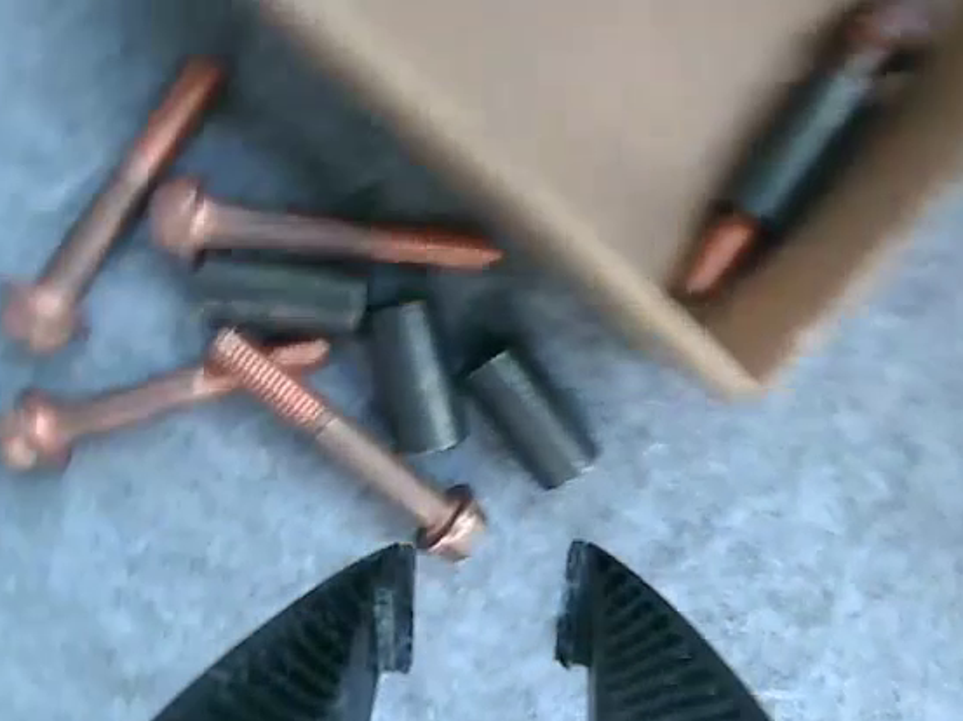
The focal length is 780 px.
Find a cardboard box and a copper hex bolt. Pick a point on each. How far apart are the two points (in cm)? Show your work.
Cardboard box: pixel (596, 119), depth ≈ 17.4 cm
Copper hex bolt: pixel (42, 319), depth ≈ 16.5 cm
Difference across the image ≈ 12.6 cm
Depth difference = 17.4 - 16.5 = 0.9 cm
Total distance = √(difference across the image² + depth difference²) = √(12.6² + 0.9²) = 12.6 cm
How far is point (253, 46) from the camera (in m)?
0.17
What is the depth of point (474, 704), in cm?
20.4
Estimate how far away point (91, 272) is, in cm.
17.0
